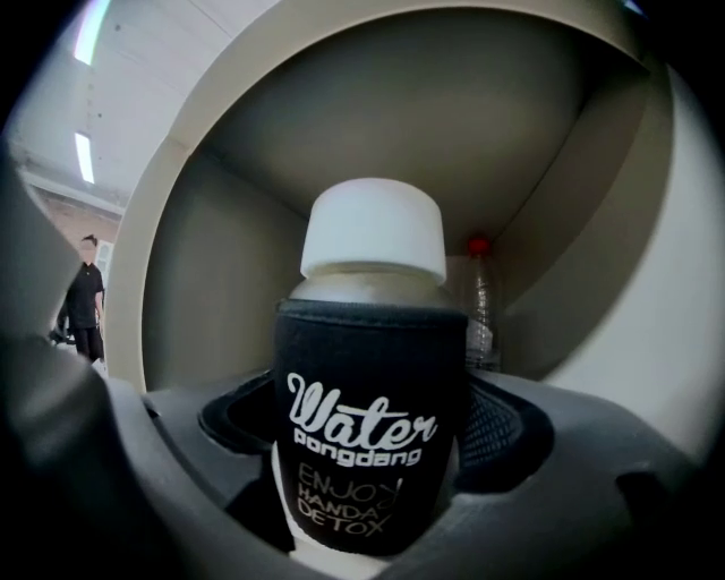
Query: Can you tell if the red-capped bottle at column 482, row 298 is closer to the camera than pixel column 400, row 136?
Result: No
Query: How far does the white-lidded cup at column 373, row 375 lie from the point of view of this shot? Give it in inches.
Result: Its depth is about 2.5 in.
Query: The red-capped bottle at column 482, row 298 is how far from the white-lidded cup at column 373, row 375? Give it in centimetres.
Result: About 25.5 cm apart.
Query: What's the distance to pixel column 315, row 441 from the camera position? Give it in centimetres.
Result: Its depth is about 6.8 cm.
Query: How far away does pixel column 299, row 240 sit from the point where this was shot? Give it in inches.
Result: The depth is 7.8 in.
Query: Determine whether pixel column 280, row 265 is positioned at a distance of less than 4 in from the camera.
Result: No
